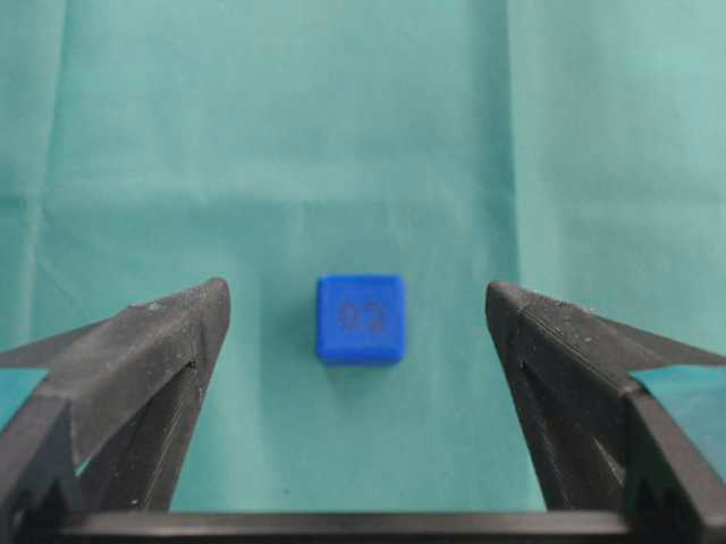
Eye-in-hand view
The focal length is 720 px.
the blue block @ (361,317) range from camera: 32.1 cm
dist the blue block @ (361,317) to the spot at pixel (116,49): 20.3 cm
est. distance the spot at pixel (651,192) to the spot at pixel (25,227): 32.3 cm
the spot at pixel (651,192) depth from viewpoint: 37.5 cm
